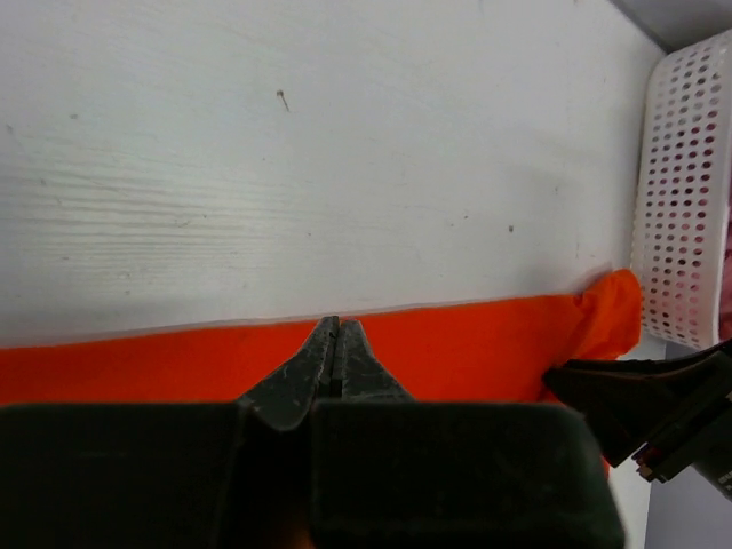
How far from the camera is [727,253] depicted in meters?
0.421

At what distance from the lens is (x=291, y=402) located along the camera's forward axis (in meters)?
0.079

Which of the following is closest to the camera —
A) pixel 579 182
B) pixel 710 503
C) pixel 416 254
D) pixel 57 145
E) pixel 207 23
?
pixel 57 145

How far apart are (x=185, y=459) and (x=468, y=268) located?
29.9 cm

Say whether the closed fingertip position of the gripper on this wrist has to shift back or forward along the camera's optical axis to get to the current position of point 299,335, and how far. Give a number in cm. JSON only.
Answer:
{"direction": "forward", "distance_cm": 7.9}

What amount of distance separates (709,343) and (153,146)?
1.641 ft

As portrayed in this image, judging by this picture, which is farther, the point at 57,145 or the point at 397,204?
the point at 397,204

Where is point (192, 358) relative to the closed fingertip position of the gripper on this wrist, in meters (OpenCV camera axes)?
(-0.067, 0.018, 0.047)

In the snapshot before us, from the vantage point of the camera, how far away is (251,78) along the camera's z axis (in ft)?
0.669

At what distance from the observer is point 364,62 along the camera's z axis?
0.798 ft

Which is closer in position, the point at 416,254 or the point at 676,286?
the point at 416,254

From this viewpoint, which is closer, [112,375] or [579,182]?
[112,375]

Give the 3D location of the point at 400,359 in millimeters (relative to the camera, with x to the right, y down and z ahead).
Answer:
(26, 49, 272)

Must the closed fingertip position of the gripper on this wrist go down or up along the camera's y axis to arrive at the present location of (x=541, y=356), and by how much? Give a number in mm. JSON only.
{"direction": "down", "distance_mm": 45}

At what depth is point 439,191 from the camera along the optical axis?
0.290 meters

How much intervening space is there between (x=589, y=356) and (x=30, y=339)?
1.296 ft

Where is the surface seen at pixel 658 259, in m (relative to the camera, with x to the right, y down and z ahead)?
(0.313, -0.020, 0.462)

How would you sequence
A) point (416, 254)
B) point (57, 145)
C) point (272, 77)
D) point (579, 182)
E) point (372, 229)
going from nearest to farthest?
point (57, 145) → point (272, 77) → point (372, 229) → point (416, 254) → point (579, 182)

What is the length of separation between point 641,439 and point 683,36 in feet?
1.407

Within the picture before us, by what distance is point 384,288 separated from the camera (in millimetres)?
268

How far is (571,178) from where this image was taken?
39.6 centimetres

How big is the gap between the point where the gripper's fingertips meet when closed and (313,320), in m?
0.091

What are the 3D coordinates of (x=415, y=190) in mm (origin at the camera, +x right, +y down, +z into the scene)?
(36, -54, 277)

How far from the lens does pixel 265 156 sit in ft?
0.698

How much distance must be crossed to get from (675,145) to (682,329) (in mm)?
183

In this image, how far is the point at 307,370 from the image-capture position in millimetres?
97

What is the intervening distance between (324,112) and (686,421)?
0.287 meters
